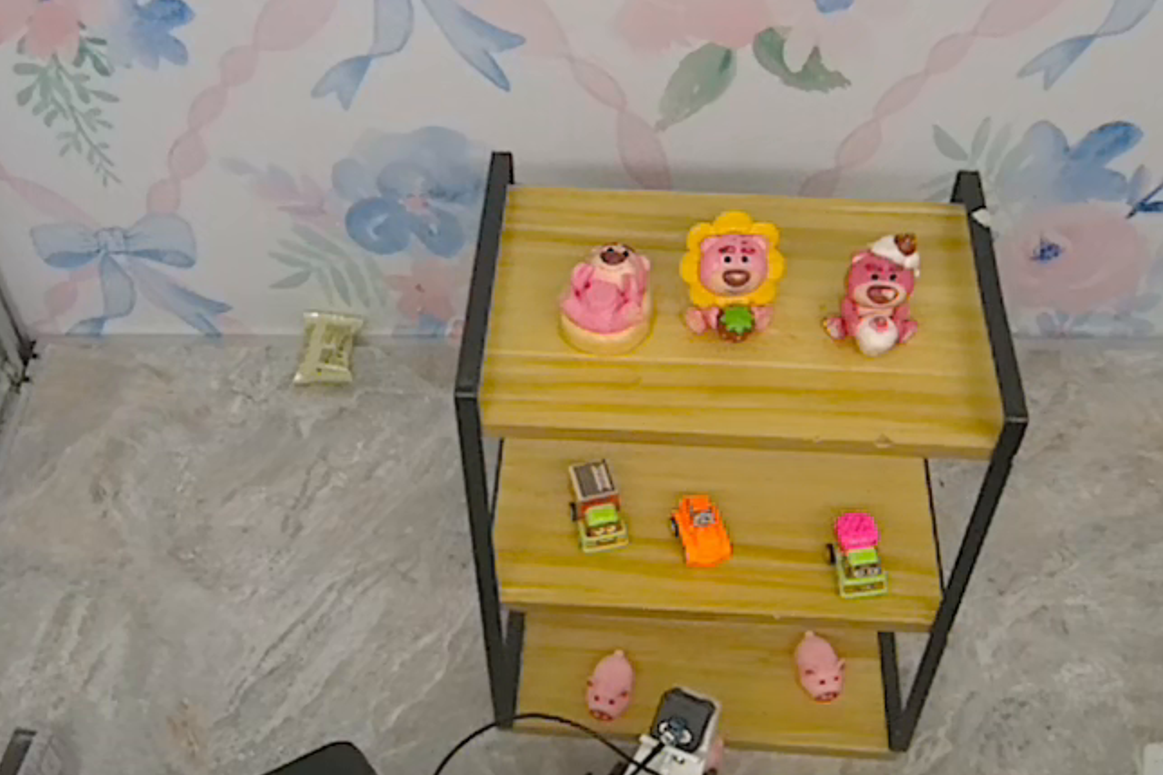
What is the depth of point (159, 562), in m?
1.078
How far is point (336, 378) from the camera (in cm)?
119.2
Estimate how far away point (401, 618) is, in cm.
104.6
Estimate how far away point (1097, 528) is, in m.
1.102
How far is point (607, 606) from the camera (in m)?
0.853
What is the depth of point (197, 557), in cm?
108.1
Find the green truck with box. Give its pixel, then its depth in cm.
(593, 488), 85.5 cm
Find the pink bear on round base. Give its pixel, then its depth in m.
(611, 304), 0.728 m
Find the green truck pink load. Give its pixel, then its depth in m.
(858, 550), 0.837 m
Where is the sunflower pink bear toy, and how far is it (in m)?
(732, 264), 0.721 m
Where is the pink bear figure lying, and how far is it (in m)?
(876, 297), 0.716 m
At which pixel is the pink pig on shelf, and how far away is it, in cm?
(820, 674), 97.6 cm
